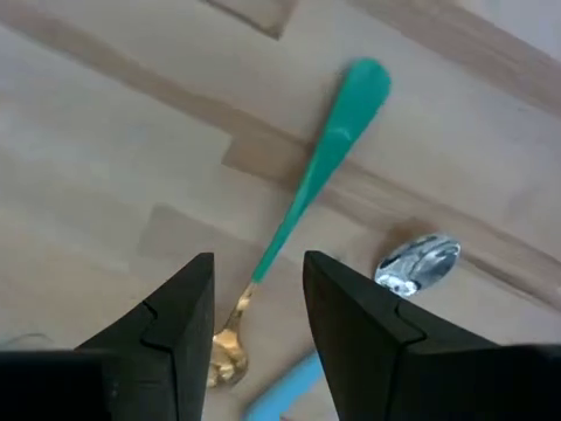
If y increases upward from the bottom of the image, is the y of the teal handle located at (366, 85) minus the y of the spoon located at (421, 262) negative or positive?
Answer: positive
Suppose a grasp at the current spot misses the teal handle located at (366, 85). Seen from the camera, which side of the empty grasp is the teal handle located at (366, 85) on, right or left?
Answer: right
